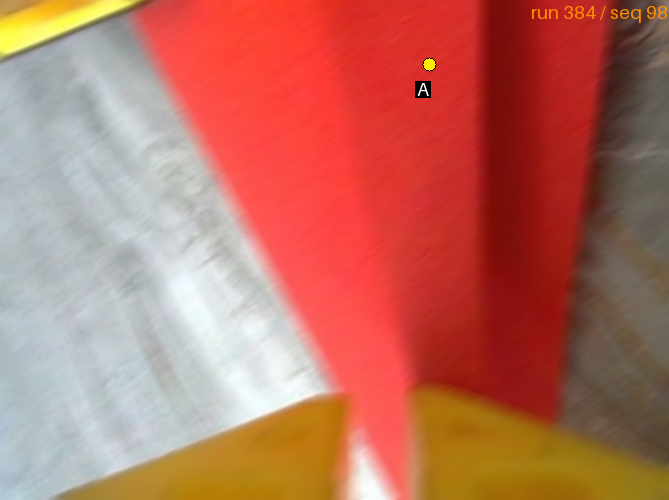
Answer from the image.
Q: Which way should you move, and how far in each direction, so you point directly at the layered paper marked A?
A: Right by 0.2 inches, up by 1.8 inches
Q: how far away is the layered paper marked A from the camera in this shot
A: 3.1 inches
